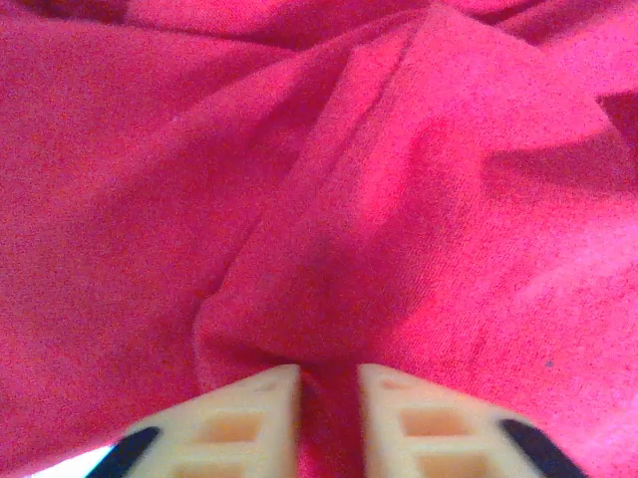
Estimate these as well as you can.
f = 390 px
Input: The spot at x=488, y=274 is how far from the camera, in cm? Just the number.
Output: 8.8
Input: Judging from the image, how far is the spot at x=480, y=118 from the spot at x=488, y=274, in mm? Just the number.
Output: 36
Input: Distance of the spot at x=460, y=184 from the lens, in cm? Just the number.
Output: 8.8
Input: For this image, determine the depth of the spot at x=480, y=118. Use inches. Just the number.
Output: 3.5
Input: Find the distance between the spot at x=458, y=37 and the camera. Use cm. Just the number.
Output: 8.9
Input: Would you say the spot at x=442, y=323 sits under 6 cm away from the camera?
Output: Nope
